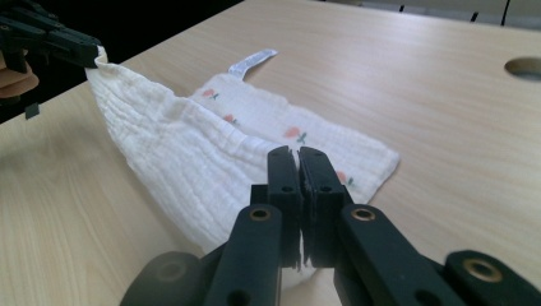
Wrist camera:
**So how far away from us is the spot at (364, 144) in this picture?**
Roughly 26.5 centimeters.

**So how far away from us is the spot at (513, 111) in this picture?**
Roughly 25.7 centimeters.

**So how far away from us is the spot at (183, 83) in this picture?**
Roughly 42.1 centimeters.

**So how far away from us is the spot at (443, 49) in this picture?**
Roughly 34.8 centimeters.

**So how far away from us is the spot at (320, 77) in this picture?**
Roughly 35.8 centimeters.

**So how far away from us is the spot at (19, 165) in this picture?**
Roughly 36.3 centimeters.

